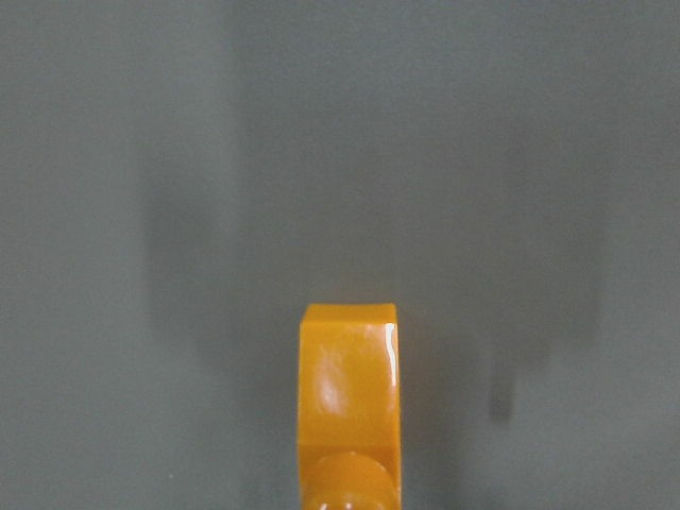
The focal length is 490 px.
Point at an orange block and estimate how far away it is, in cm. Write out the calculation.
Location: (349, 403)
Opposite edges: (298, 406), (400, 406)
Size in pixels = 400 − 298 = 102 px
Actual size ≈ 3.1 cm
Distance from the camera = focal length × actual size ÷ size in pixels = 490 × 3.1 ÷ 102 = 14.9 cm
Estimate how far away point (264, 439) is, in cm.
18.7
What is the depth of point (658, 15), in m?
0.148
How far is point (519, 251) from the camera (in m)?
0.166
